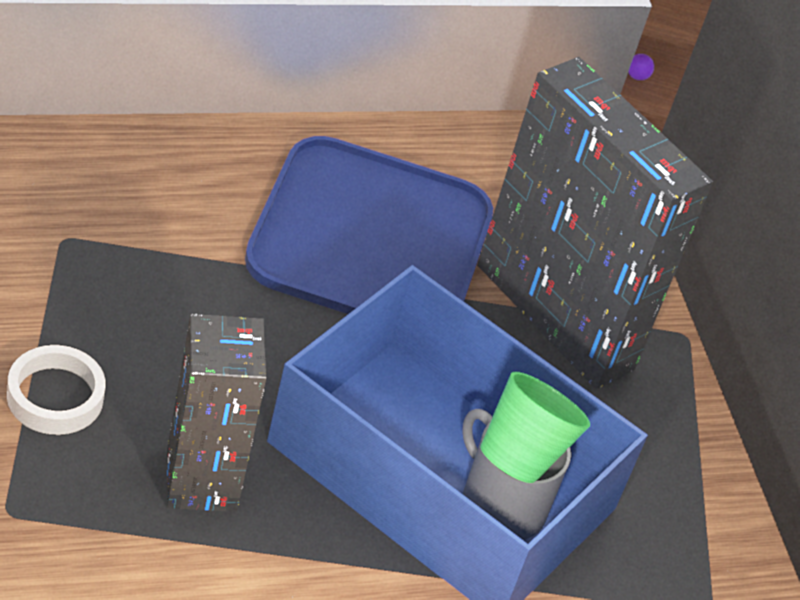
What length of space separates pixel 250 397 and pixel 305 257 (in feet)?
1.308

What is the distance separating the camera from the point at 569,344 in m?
2.226

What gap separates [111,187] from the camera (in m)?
2.286

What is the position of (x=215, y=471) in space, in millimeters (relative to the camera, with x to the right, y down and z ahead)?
(-175, 163, 1968)

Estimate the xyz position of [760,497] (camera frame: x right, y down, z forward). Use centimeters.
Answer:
(37.5, 20.6, 215.9)

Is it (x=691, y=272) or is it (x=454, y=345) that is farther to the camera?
(x=691, y=272)

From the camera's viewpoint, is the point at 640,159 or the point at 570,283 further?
the point at 570,283

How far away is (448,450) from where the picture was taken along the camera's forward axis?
2.118 meters

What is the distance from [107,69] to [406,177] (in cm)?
36.0

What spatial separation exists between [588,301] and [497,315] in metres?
0.130

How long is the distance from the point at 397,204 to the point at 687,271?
0.420 meters

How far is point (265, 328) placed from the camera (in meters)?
2.188

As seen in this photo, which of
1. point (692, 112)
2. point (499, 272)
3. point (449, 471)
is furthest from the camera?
point (692, 112)

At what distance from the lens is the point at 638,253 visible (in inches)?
81.89

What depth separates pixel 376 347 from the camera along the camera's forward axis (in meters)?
2.169

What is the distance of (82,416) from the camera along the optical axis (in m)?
2.036

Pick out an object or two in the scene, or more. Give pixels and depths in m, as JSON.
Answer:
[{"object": "tray", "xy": [364, 225], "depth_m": 2.316}]

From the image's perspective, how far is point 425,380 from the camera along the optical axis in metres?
2.177
